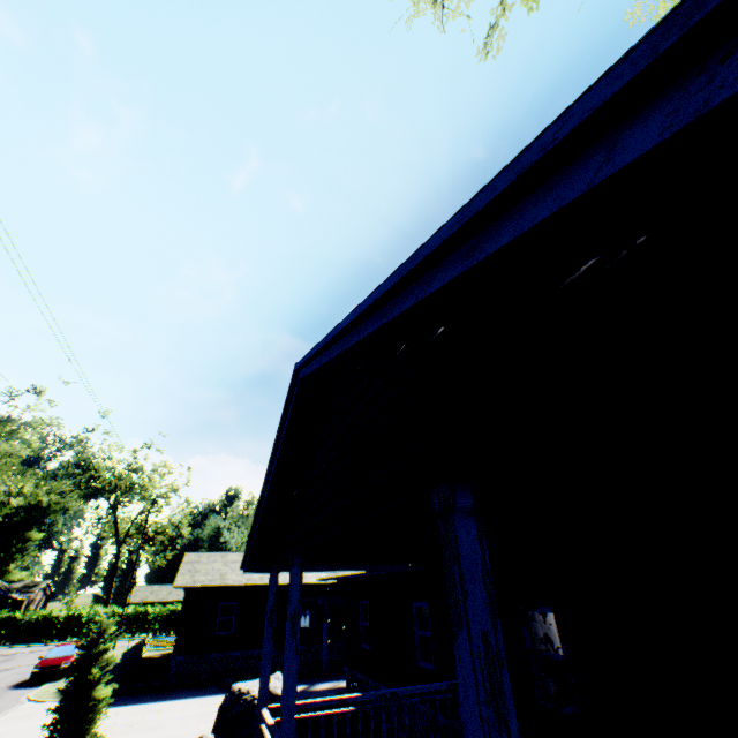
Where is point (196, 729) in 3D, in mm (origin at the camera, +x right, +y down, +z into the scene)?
(-5942, 12421, 12719)

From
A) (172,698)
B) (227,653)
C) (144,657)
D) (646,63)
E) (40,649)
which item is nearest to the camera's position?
(646,63)

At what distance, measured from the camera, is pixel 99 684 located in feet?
27.9

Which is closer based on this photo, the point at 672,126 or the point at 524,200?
the point at 672,126

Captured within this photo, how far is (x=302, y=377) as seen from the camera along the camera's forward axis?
504cm

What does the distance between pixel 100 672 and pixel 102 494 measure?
209 ft

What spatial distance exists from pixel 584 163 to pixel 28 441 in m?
99.4

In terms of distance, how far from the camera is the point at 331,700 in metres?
7.50

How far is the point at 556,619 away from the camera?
6973 millimetres

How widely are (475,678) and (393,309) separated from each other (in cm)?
195

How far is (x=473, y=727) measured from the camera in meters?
1.77

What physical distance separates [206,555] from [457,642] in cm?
3058

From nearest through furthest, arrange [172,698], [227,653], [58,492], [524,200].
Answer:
[524,200], [172,698], [227,653], [58,492]

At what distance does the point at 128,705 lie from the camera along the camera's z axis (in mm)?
15883

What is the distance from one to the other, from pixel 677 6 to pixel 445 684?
36.1 feet

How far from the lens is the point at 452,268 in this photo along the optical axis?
161 cm

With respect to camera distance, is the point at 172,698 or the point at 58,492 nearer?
the point at 172,698

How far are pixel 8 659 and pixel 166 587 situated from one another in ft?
114

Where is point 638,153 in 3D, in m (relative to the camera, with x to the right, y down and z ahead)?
(0.63, -0.50, 0.86)

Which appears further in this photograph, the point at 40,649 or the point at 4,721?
the point at 40,649

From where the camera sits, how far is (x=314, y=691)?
17047mm

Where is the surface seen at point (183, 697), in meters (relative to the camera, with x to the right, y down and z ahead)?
(-8.45, 14.98, 16.84)

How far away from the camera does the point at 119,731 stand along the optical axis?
12.8 m
